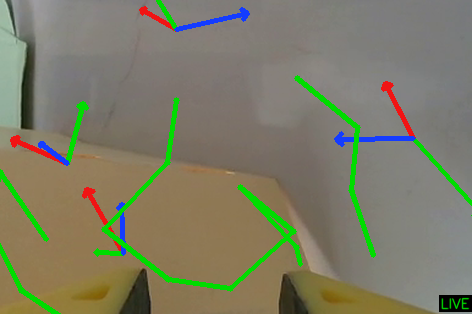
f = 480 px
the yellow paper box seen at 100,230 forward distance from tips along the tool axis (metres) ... 0.025
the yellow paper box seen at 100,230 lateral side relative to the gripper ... left
